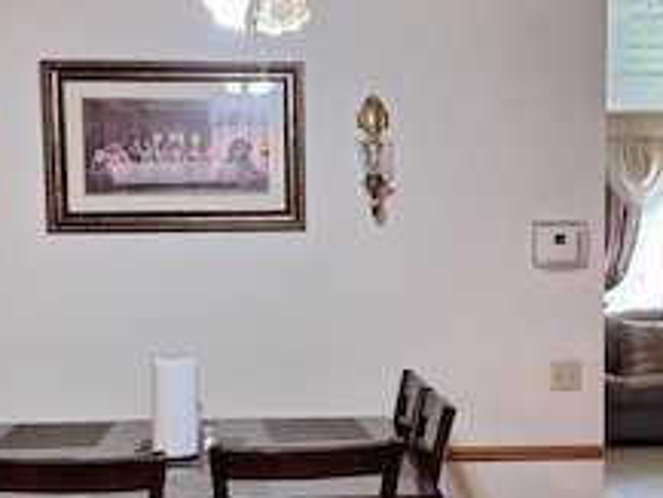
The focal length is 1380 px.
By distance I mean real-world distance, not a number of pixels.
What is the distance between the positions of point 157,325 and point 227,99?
740 mm

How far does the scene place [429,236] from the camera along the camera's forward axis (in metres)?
4.38

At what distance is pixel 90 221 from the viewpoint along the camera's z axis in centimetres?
433

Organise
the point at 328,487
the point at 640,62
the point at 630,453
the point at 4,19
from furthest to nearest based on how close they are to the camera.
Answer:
1. the point at 630,453
2. the point at 640,62
3. the point at 4,19
4. the point at 328,487

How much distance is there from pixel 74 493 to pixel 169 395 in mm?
852

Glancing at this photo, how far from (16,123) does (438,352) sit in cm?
149

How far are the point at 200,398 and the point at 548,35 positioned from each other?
158 centimetres

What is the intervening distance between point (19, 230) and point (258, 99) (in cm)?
84

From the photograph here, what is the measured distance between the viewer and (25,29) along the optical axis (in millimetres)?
4282

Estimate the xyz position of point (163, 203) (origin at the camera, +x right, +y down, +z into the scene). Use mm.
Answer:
(-522, -142, 4354)

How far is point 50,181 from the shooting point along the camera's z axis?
431 cm

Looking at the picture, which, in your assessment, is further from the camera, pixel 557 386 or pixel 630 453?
pixel 630 453

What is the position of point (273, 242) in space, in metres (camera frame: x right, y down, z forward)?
(-0.18, -0.02, 4.37)

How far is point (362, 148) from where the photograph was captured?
171 inches

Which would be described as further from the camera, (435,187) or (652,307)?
(652,307)

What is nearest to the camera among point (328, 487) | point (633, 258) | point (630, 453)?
point (328, 487)

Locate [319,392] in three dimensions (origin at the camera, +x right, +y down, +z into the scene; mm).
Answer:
(-37, 459, 4413)

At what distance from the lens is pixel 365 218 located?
172 inches

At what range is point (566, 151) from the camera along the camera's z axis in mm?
4381

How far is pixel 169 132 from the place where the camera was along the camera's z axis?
4346 mm

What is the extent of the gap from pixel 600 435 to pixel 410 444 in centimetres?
86

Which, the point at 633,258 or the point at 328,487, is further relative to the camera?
the point at 633,258

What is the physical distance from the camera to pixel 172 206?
4356mm
